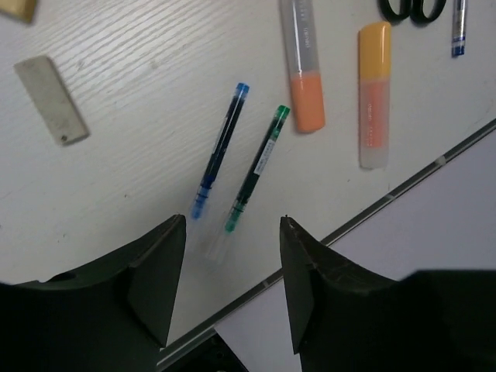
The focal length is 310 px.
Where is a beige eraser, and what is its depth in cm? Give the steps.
Pixel: (36, 73)
Edge pixels: (36, 108), (67, 91)
Size in the image = √((67 - 36)² + (108 - 91)²) = 35 px
Real size ≈ 2.3 cm
Depth = focal length × real size / size in the image = 310 × 2.3 / 35 = 20.4 cm
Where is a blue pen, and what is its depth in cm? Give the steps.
Pixel: (242, 89)
Edge pixels: (193, 219), (244, 84)
Size in the image = √((244 - 193)² + (219 - 84)²) = 144 px
Real size ≈ 11.3 cm
Depth = focal length × real size / size in the image = 310 × 11.3 / 144 = 24.3 cm
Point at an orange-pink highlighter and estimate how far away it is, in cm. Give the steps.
Pixel: (298, 25)
Edge pixels: (288, 67), (318, 63)
Size in the image = √((318 - 288)² + (67 - 63)²) = 30 px
Real size ≈ 2.3 cm
Depth = focal length × real size / size in the image = 310 × 2.3 / 30 = 23.8 cm
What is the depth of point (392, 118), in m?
0.279
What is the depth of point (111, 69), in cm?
21.1
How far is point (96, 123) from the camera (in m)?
0.216
